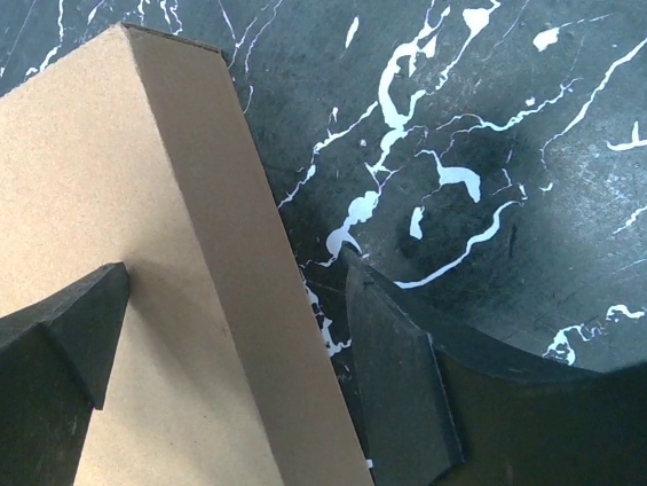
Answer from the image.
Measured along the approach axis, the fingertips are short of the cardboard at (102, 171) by 0.023 metres.
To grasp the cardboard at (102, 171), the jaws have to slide left.
